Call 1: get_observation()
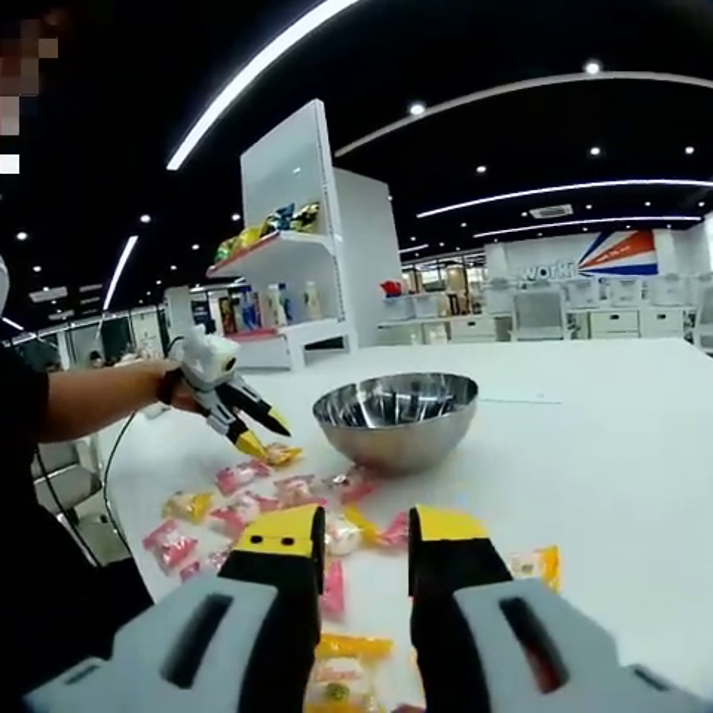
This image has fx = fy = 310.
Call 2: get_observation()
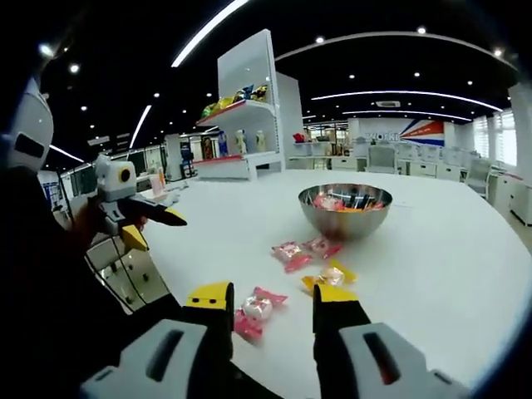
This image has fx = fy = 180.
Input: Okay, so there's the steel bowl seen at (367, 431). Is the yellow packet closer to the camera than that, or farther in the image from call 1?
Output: Closer
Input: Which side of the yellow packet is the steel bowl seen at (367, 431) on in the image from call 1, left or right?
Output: Left
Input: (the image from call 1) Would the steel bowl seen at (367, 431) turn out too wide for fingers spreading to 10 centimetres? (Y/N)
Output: Y
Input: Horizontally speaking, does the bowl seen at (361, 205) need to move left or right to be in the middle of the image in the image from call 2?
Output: Left
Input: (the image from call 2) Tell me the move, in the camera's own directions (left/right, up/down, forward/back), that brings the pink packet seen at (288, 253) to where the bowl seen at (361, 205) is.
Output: 17.0 centimetres to the right, 7.8 centimetres up, 6.8 centimetres forward
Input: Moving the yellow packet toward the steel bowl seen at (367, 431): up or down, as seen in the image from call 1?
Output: Up
